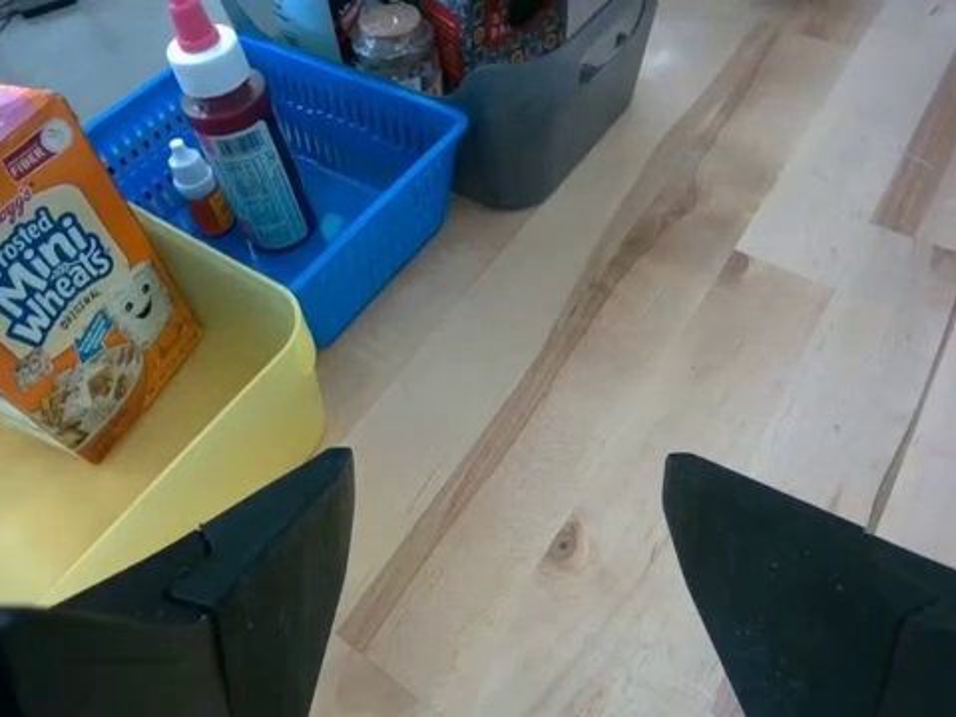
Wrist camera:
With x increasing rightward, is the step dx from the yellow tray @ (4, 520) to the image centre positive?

yes

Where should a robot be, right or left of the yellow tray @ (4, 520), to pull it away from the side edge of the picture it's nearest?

right

